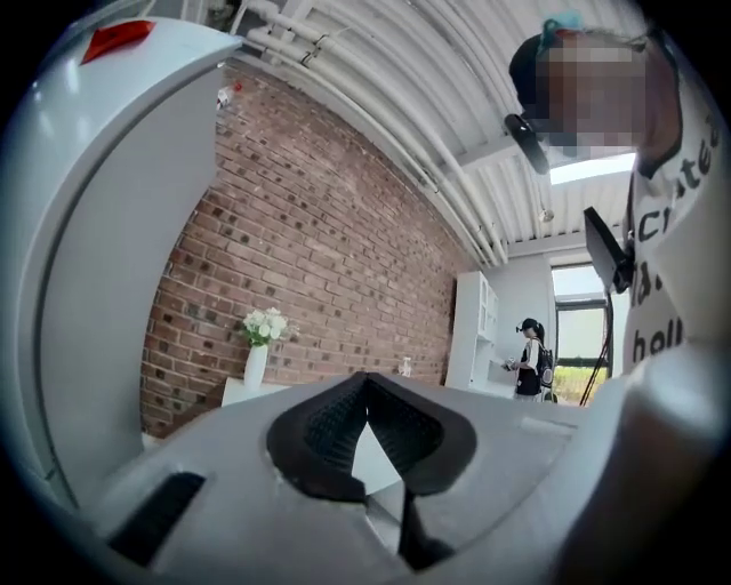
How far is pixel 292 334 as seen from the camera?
0.759 meters

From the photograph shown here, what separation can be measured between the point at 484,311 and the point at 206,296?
224.8cm

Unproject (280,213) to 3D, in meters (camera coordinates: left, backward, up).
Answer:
(0.412, -0.751, 0.368)

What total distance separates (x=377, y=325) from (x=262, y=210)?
0.912 metres

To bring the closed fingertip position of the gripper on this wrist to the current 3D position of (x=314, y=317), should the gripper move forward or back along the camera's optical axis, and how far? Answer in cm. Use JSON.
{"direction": "forward", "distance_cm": 72.5}

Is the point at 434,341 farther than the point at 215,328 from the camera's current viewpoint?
Yes

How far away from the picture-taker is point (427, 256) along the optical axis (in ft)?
5.067

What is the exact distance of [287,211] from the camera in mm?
772

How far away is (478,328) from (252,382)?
1.799 metres

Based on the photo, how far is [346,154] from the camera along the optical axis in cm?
102.9

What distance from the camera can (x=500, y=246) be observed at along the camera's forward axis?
81.24 inches

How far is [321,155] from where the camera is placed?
0.904 meters

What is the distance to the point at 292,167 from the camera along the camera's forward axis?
789 mm

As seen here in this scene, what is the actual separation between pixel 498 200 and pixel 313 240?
96.27 inches

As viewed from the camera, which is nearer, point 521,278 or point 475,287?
point 475,287

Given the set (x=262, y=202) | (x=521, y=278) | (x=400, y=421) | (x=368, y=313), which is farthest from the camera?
(x=521, y=278)

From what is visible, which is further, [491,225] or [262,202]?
[491,225]

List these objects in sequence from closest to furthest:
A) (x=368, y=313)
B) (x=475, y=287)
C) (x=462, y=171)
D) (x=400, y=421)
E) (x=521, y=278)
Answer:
1. (x=400, y=421)
2. (x=368, y=313)
3. (x=462, y=171)
4. (x=475, y=287)
5. (x=521, y=278)

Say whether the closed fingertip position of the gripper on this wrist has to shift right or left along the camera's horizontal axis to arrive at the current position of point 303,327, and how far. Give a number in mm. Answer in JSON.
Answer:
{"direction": "left", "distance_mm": 305}

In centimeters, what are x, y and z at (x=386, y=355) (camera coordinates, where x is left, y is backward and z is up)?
(-14.9, -112.5, -46.3)

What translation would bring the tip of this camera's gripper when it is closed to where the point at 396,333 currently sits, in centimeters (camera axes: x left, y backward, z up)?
(-22.2, -109.0, -26.8)

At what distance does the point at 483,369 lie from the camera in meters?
1.784

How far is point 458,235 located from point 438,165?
1037mm

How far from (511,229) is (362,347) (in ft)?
9.587

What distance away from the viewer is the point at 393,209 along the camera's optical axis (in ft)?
4.220

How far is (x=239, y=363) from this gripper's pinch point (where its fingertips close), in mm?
771

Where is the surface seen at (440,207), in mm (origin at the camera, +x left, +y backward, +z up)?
(-874, -1794, 942)
